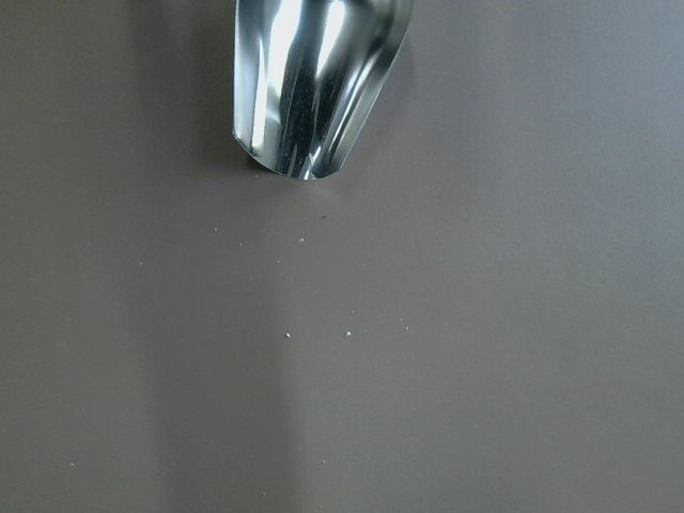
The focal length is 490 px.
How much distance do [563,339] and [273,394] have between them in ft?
0.639

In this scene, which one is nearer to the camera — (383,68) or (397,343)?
(383,68)

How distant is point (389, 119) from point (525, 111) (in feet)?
0.283

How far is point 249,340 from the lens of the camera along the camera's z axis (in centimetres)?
32.7

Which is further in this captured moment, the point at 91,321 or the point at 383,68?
the point at 91,321

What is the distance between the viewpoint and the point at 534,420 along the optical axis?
1.074ft

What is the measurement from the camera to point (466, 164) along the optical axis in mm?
317

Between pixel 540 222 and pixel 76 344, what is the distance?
31.6cm

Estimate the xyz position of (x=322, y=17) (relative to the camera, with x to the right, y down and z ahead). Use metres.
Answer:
(-0.012, -0.138, 0.288)

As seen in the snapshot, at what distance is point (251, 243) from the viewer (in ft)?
1.060

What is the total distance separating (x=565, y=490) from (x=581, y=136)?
23.4 centimetres

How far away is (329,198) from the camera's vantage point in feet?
1.051

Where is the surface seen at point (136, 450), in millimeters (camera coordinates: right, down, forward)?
(-140, 132, 334)

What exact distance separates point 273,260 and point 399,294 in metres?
0.086

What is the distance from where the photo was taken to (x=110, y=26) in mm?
316

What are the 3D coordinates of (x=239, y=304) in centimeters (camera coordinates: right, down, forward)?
(-6.8, 3.2, 32.6)

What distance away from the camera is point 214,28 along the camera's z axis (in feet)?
1.033

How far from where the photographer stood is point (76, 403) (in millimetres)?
332

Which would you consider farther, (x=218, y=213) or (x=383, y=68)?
(x=218, y=213)

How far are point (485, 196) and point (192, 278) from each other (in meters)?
0.198

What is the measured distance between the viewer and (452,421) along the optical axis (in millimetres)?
328
